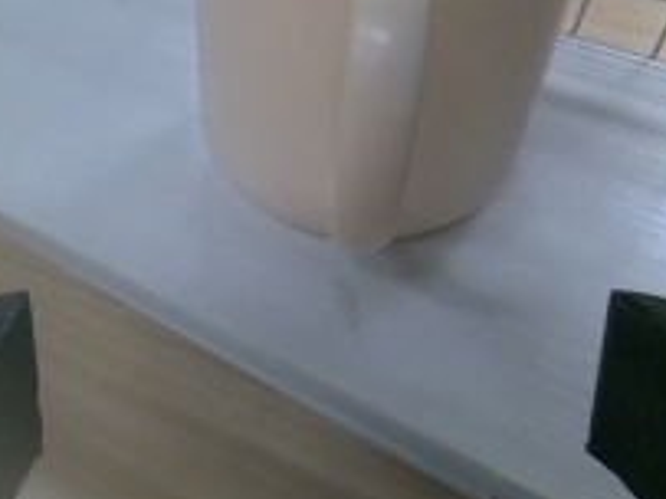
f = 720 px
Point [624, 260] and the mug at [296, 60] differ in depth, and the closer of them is the mug at [296, 60].
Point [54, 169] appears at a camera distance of 19 centimetres.
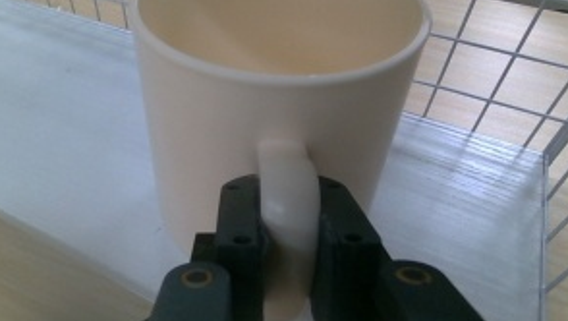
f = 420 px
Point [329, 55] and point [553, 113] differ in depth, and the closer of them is point [329, 55].
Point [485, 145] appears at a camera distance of 23 centimetres.
